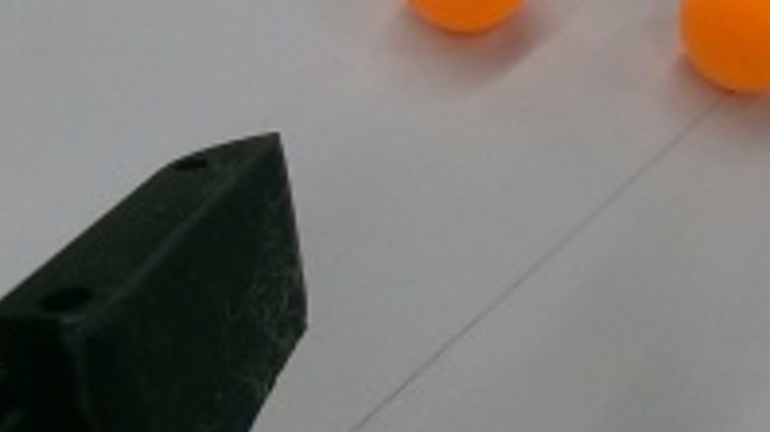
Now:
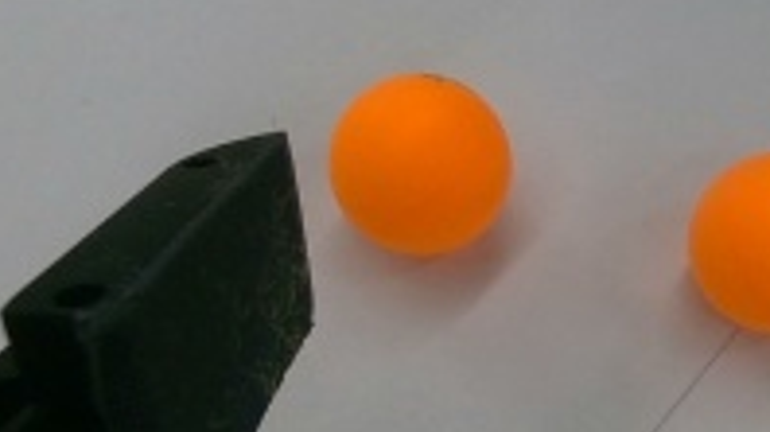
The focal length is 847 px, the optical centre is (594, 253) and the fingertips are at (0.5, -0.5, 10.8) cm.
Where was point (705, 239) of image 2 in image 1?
[695, 12]
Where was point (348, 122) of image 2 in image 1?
out of view
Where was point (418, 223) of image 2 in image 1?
[459, 5]
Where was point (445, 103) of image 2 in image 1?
out of view
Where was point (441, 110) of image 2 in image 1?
out of view
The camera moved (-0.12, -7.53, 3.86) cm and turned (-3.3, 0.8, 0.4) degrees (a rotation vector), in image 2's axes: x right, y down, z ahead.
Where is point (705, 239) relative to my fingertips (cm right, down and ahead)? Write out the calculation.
Match in image 1: (695, 12)
Lens distortion: small
With the camera's turn undone = (695, 12) rotated by (3.3, -0.8, -0.4) degrees = (683, -42)
Shift in y = -42 - 239 = -281 px
Pixels from centre = -42 - 253 = -295 px
Depth = (focal length * move down - pixels from centre * move ahead) / shift = (847 * (-7.53) - (-295) * 3.86) / (-281) = (-6377.91 - (-1138.7)) / (-281) = -5239.21 / (-281) = 18.6 cm
Right of the camera = (x - centre x) * depth / focal length = (705 - 594) * 18.6 / 847 = 2.4 cm
Down from the camera = (y - centre y) * depth / focal length = (239 - 253) * 18.6 / 847 = -0.3 cm
Offset = (right, down, depth) - fingertips = (2.4, -0.3, 18.6) - (0.5, -0.5, 10.8) = (1.9, 0.2, 7.8) cm
Would closing now pinch that exact spot? no
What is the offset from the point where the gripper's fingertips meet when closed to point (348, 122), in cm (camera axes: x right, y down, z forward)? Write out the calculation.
Match in image 1: out of view, so can't triangulate
Depth by eye ≈ 17.6 cm
Right of the camera = (x - centre x) * depth / focal length = (348 - 594) * 17.6 / 847 = -5.1 cm
Down from the camera = (y - centre y) * depth / focal length = (122 - 253) * 17.6 / 847 = -2.7 cm
Offset = (right, down, depth) - fingertips = (-5.1, -2.7, 17.6) - (0.5, -0.5, 10.8) = (-5.6, -2.2, 6.8) cm
Would closing now pinch that exact spot? no
